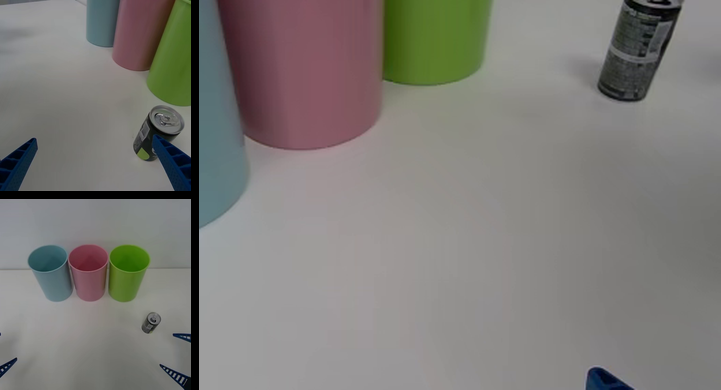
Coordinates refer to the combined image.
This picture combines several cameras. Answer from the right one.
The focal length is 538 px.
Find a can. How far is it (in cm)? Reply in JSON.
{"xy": [639, 40], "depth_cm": 50.1}
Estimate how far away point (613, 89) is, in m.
0.548
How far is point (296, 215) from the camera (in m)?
0.416
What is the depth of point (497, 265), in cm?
39.3
